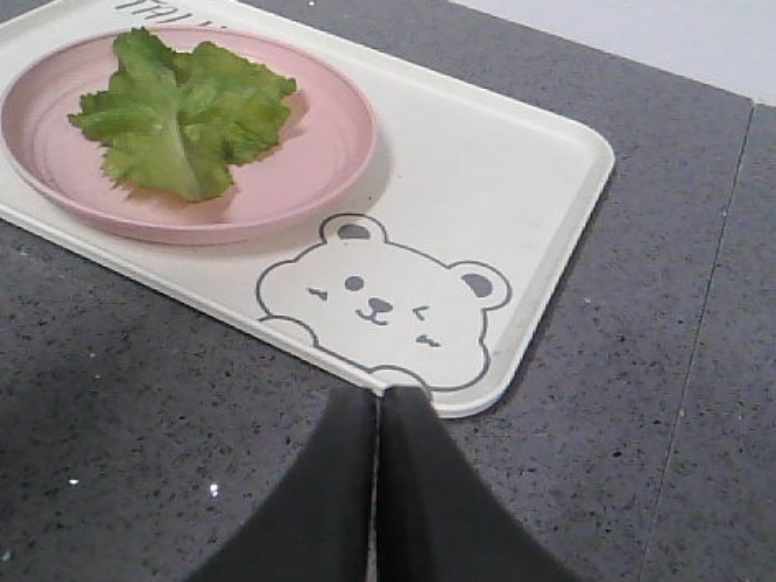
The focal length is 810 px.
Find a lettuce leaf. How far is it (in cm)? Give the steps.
Location: (178, 117)
Opposite edges: (106, 88), (260, 154)
Span in pixels = sqrt((260 - 106)^2 + (154 - 88)^2) = 168 px
Actual span: about 9.8 cm
Depth = focal length * actual span / span in pixels = 810 * 9.8 / 168 = 47.3 cm
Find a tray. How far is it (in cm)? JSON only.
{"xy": [423, 278], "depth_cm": 40.0}
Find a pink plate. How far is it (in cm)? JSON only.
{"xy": [327, 138], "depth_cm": 46.8}
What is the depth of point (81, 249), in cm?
37.7
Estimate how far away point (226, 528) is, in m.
0.286
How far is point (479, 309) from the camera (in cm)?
39.0
